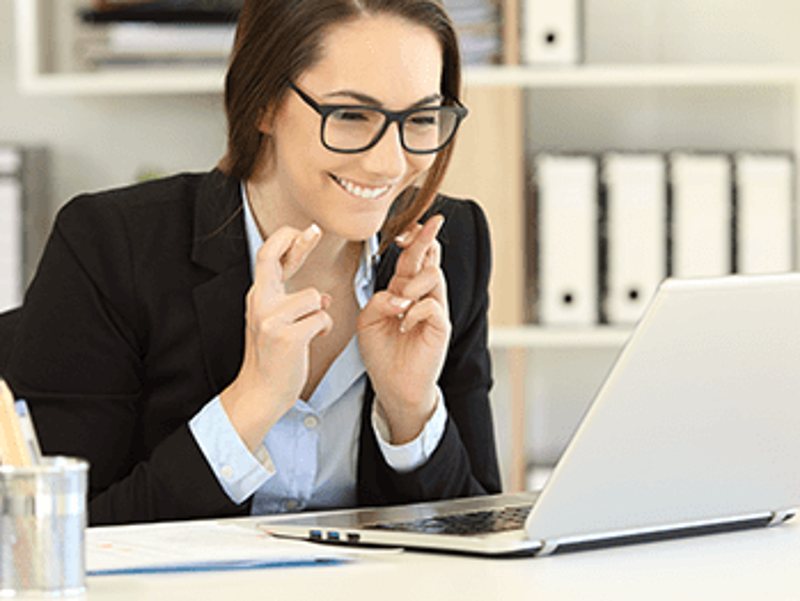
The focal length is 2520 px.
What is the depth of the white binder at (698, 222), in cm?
473.6
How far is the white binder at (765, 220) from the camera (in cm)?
475.0
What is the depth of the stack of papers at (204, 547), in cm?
177.7
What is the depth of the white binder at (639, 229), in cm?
475.4
